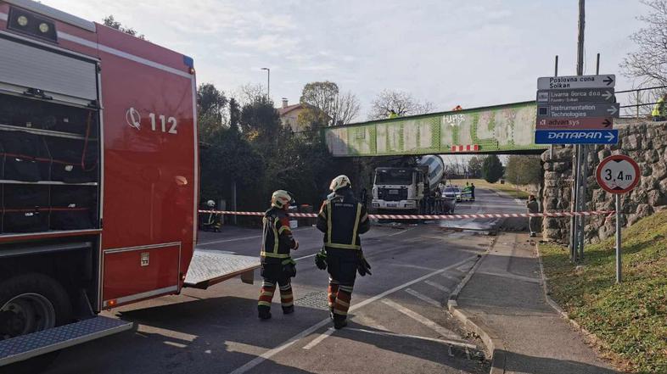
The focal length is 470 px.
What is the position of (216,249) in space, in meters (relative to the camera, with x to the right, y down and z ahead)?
(-3.33, 1.79, 13.35)

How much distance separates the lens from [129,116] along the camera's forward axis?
5.17 m

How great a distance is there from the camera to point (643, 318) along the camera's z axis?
5691 mm

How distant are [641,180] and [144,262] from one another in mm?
13451

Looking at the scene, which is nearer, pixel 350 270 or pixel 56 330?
pixel 56 330

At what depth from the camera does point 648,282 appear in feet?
22.6

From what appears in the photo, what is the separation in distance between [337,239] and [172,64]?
3.03m

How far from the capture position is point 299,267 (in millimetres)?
10930

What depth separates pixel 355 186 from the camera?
1243 inches

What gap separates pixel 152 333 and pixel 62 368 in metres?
1.19

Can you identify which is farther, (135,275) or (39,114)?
(135,275)

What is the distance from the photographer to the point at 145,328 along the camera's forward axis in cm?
595

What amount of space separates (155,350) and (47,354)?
1110 millimetres

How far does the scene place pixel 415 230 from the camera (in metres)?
22.1

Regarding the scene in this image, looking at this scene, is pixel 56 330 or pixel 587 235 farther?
pixel 587 235

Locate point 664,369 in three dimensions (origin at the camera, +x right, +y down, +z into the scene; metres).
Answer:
(3.11, 1.71, 4.39)

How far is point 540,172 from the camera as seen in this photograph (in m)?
19.3

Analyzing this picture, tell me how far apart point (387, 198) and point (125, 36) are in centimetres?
2123

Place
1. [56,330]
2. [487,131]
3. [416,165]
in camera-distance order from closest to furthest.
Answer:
[56,330] < [487,131] < [416,165]

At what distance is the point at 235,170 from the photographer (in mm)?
20703

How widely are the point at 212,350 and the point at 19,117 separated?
3.05 meters

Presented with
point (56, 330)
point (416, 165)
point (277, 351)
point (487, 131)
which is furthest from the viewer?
point (416, 165)

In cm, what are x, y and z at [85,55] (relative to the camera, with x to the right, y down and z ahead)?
(-248, -131, 468)
